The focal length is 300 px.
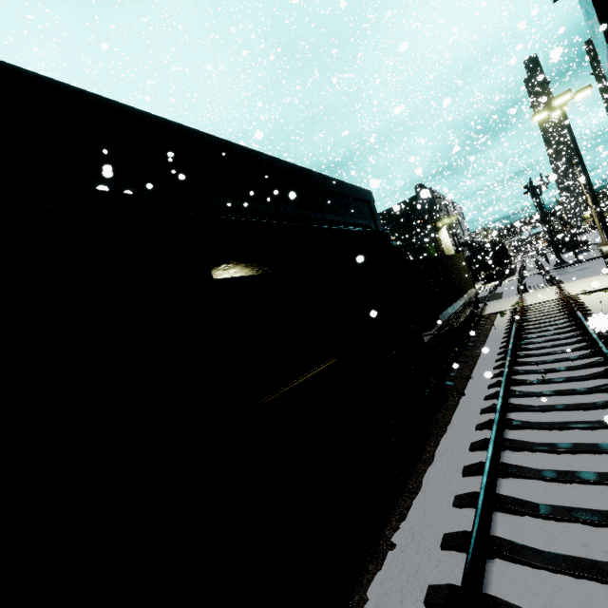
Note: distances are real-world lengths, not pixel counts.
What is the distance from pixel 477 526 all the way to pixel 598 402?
4204 millimetres

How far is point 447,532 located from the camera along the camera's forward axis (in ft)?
13.3

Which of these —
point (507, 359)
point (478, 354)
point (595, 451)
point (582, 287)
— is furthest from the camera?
point (582, 287)

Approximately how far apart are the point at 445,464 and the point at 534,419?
2095mm

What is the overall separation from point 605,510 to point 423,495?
89.9 inches

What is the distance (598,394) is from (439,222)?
39.5 meters

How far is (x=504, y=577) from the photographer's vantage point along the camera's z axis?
3238mm

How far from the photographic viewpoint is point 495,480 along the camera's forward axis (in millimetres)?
4527

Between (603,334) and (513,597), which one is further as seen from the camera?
(603,334)

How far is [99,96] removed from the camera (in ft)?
27.7

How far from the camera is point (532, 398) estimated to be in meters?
6.83

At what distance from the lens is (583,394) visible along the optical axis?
634 centimetres

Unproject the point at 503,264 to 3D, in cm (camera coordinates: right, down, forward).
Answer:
(2615, -516, 3975)

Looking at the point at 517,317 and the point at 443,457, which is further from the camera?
the point at 517,317

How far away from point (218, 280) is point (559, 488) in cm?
719

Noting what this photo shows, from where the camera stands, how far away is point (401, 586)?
142 inches

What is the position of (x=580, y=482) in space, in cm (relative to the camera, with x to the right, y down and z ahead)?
(376, 242, 413)

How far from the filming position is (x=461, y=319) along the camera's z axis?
1445 centimetres

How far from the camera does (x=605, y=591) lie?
2865 mm

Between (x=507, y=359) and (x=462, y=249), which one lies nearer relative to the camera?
(x=507, y=359)

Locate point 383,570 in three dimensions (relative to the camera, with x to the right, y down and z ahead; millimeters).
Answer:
(1026, 3446, 3932)

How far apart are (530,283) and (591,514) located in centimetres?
2928

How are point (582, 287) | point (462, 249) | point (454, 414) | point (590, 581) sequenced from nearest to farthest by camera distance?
point (590, 581) < point (454, 414) < point (582, 287) < point (462, 249)
